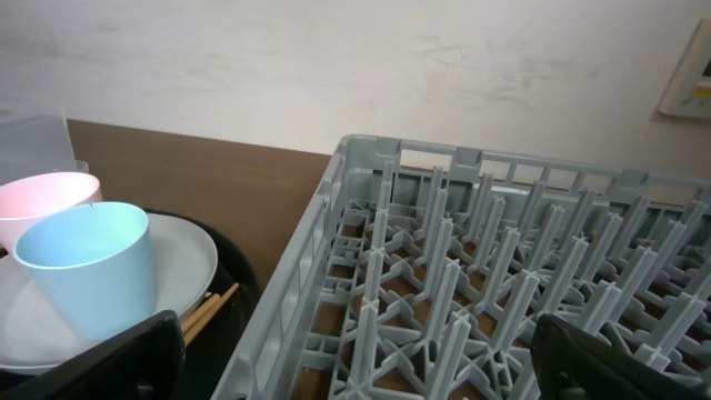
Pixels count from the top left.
How would you describe where the pale plate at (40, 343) is, relative to the fingers, on all three gripper axes? Use cm.
Left 23.4 cm, down 13.9 cm, forward 12.5 cm.
